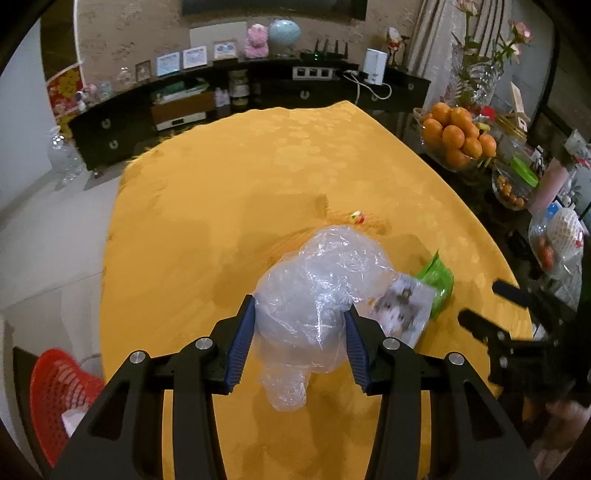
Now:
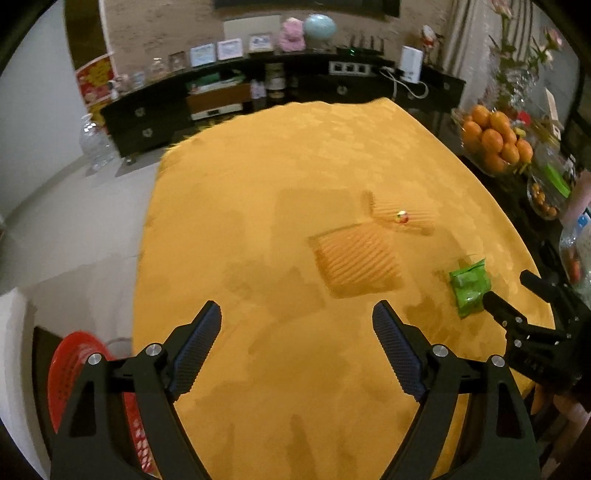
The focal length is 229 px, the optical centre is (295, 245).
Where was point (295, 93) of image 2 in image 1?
[258, 100]
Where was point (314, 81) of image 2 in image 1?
[277, 86]
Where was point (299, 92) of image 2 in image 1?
[262, 99]
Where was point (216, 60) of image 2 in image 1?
[181, 68]
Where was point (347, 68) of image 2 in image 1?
[310, 73]
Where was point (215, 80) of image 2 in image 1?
[180, 89]
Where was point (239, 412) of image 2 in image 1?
hidden
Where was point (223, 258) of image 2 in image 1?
[181, 268]
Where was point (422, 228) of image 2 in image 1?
[379, 227]
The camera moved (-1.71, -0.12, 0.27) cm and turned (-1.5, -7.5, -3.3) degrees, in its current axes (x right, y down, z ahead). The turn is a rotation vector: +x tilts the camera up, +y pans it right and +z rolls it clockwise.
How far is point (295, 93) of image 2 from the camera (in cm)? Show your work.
Same point in image 1: (258, 100)
Lens distortion: too large to triangulate
Estimated depth: about 104.1 cm
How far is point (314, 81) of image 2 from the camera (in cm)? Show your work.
Same point in image 1: (277, 86)
Lens distortion: too large to triangulate
Estimated depth: about 96.0 cm
